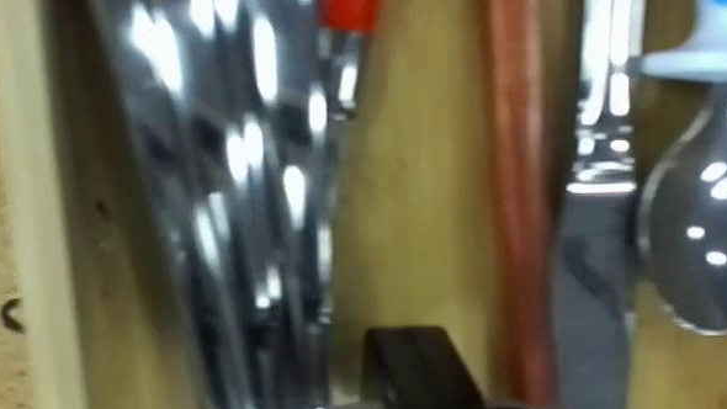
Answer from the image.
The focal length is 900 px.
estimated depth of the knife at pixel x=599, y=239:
16.6 centimetres
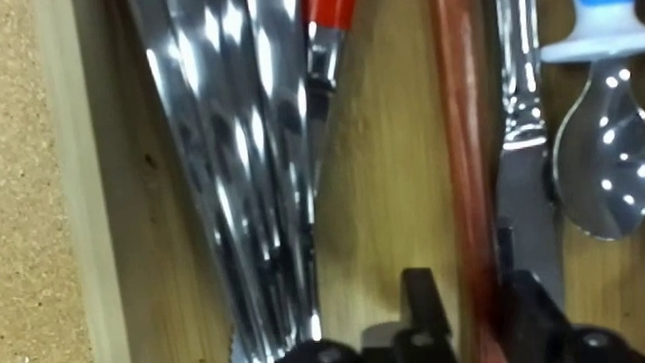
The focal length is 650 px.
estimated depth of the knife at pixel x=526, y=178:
15.9 centimetres
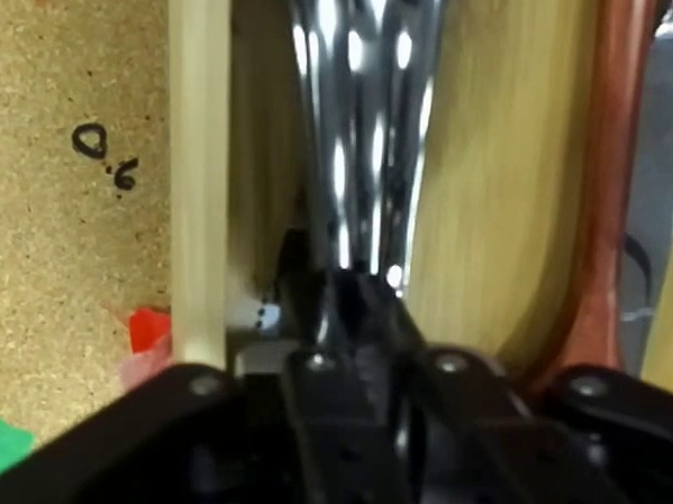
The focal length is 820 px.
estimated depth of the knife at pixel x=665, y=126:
17.8 centimetres
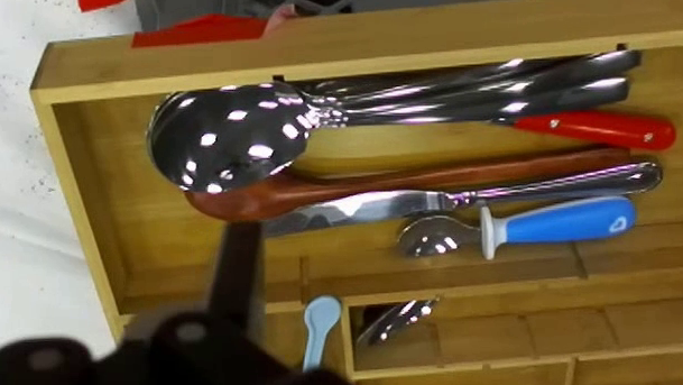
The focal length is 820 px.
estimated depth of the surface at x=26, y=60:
51.1 centimetres
